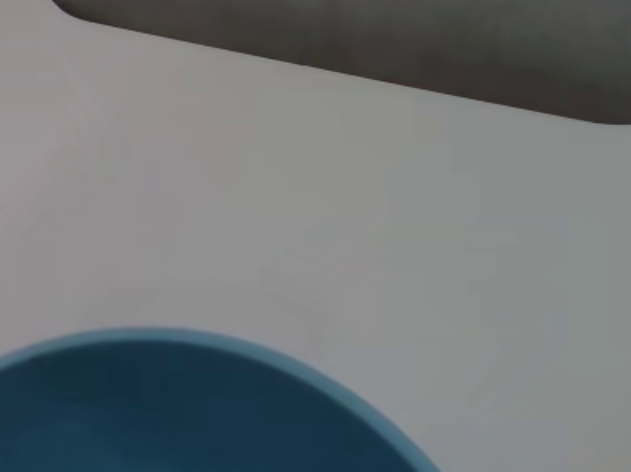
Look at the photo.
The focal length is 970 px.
Give the depth of the point seen at <359, 60> relative to the camera. (in centimeters) Return JSON.
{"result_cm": 57.4}

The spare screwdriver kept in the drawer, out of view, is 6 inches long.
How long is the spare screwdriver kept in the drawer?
6 inches

In three-dimensional space, how far apart are the point at <548, 183> and the point seen at <359, 60> in centimeters? Return JSON.
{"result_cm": 16.0}

Please give distance of the point at <108, 140> from the point at <13, 175>. (in centimeters) Return JSON.
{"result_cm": 4.8}

The point at <108, 140>: less than 20cm from camera? Return JSON.
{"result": false}

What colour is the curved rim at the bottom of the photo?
Blue

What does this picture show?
A close view of a pale, plain surface with part of a round blue container at the bottom left and a dark grey shape along the top edge.

